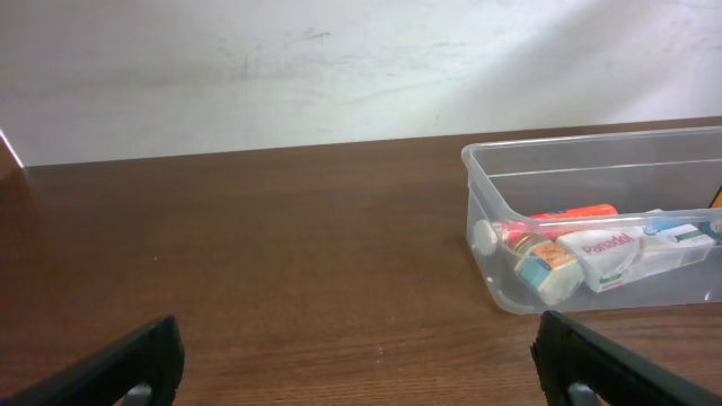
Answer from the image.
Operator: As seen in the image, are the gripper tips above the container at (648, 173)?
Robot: No.
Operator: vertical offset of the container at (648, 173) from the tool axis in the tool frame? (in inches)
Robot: It's 2.3 in down.
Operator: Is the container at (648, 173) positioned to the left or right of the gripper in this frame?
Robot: Pretty sure it's right.
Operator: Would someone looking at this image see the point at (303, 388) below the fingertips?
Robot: Yes.
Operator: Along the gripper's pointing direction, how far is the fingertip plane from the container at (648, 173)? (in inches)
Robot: Close to 10.4 in.
